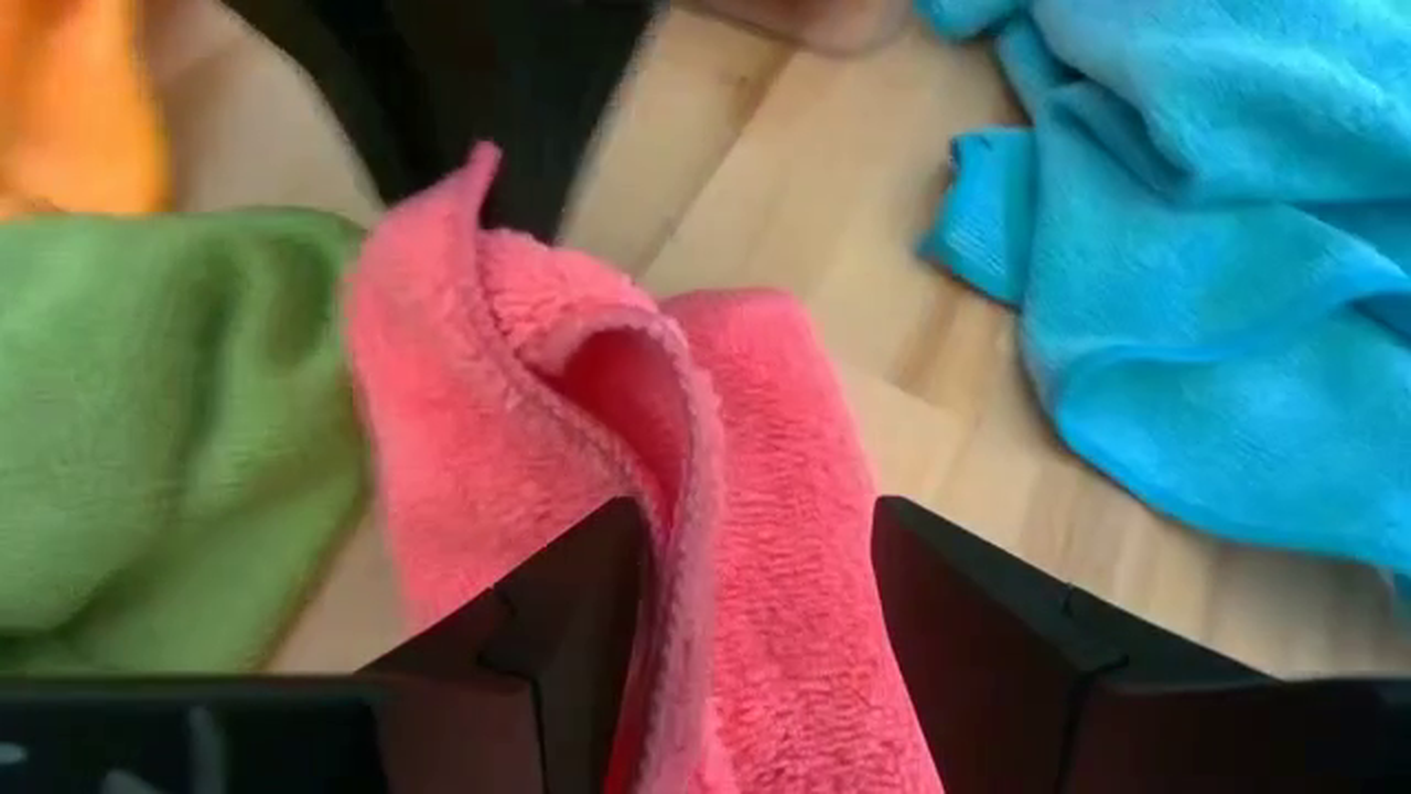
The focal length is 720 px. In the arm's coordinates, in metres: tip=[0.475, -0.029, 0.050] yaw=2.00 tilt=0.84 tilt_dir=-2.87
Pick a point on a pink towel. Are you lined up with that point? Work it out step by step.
Pink towel: pixel (739, 508)
Where the gripper would land if lowered straight down: (727, 571)
Gap right in the image ≈ 0.003 m
Gap up in the image ≈ 0.013 m
Image right, in the arm's axes = (cos(yaw), sin(yaw)) = (cos(2.00), sin(2.00)) = (-0.416, 0.909)
Image up, in the arm's axes = (-sin(yaw), cos(yaw)) = (-0.909, -0.416)
Move = gap right × image right + gap up × image up = 0.003 × (-0.416, 0.909) + 0.013 × (-0.909, -0.416) = (-0.013, -0.003) m
New position = tip + move = (0.475, -0.029) + (-0.013, -0.003) = (0.462, -0.032) m
Distance to move = √((-0.013)² + (-0.003)²) = 0.013 m
Lined up (within 0.02 m)? 0.013 < 0.02, so yes
